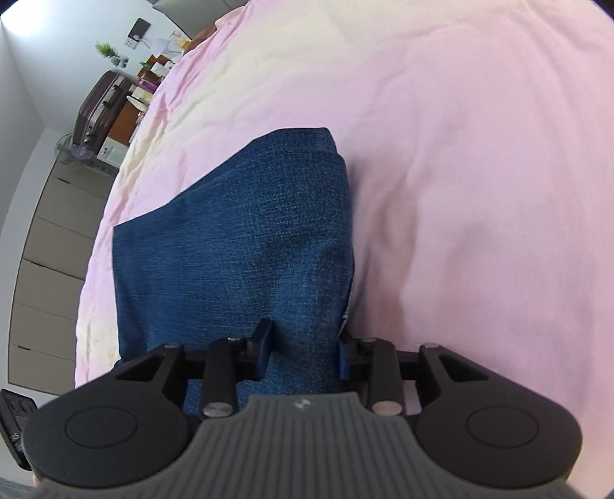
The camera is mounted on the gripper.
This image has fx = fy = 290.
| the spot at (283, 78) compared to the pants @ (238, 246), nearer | pants @ (238, 246) |
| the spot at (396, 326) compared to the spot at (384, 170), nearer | spot at (396, 326) |
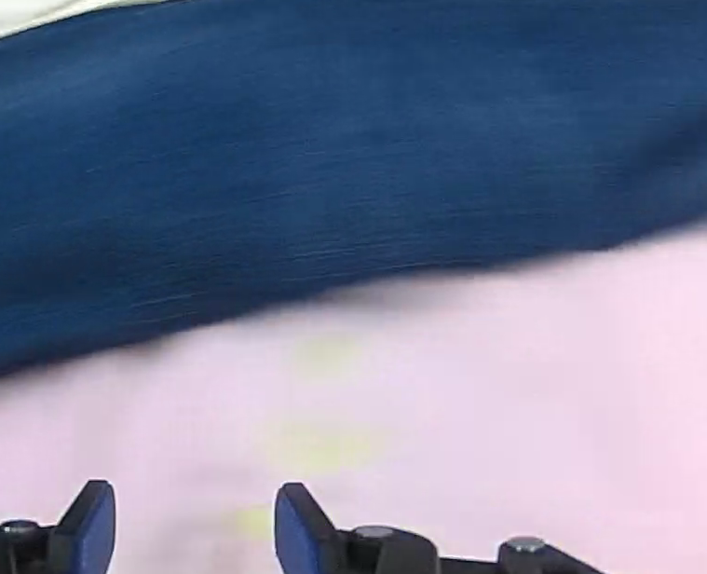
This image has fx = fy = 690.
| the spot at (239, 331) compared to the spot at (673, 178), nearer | spot at (239, 331) |
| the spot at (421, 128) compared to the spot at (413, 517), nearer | spot at (413, 517) |
